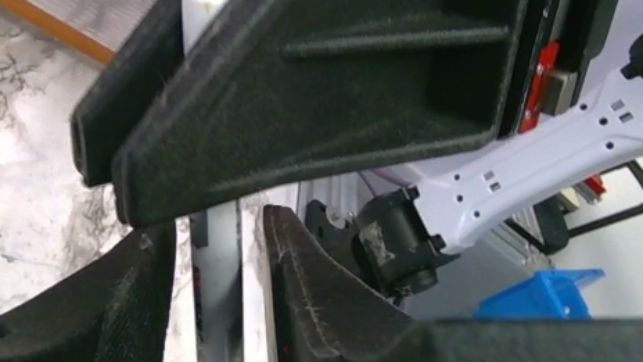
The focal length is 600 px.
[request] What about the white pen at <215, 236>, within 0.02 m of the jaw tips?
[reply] no
